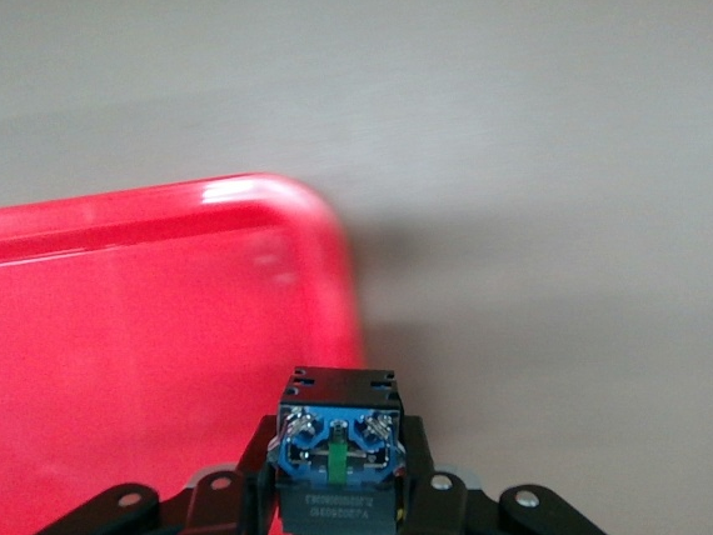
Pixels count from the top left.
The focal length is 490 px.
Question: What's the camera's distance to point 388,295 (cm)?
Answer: Close to 23.9 cm.

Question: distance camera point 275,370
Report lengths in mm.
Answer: That's 245 mm.

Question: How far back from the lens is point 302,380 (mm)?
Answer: Somewhere near 146 mm.

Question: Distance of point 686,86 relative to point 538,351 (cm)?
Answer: 14.6 cm or so.

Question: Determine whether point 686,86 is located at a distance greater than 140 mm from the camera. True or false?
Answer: True.

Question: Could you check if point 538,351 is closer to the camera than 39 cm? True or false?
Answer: True.

